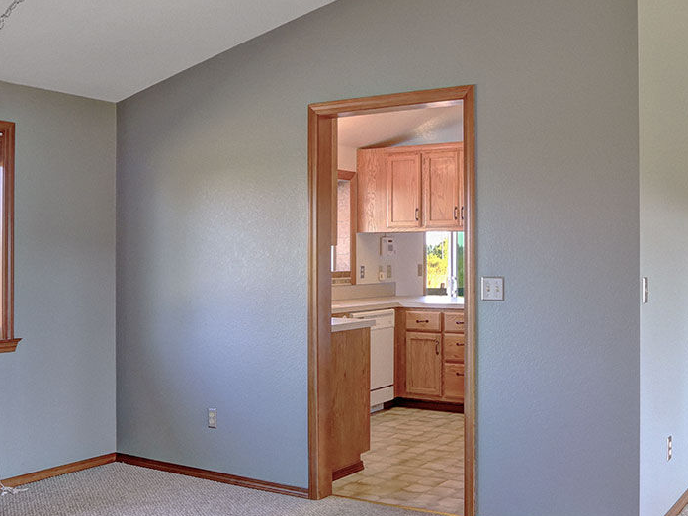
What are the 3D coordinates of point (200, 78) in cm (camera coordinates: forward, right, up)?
(479, -78, 100)

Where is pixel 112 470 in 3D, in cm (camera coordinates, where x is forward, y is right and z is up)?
(505, -132, -123)

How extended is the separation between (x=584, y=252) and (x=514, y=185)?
0.45 meters

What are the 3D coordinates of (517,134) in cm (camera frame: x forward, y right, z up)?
(368, 78, 55)

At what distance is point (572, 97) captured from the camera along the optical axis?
139 inches

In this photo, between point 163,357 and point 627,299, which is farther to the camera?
point 163,357

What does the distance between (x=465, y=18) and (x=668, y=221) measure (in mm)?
1333

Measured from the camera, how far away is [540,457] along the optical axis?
360cm

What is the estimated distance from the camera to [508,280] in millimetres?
3704

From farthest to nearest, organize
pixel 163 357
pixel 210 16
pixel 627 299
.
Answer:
pixel 163 357, pixel 210 16, pixel 627 299

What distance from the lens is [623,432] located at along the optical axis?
3371mm

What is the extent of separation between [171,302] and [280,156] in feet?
3.69

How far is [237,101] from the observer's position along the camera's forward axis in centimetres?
462

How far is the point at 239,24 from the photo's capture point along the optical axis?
4349mm

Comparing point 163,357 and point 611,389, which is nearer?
point 611,389

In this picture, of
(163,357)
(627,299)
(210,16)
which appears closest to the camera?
(627,299)

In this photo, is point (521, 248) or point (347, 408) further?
point (347, 408)

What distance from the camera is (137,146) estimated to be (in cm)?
509

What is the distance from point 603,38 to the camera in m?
3.43

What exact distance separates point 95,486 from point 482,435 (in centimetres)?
222

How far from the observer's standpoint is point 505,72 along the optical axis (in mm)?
3709

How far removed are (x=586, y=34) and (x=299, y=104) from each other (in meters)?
1.55

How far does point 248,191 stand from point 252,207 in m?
0.09
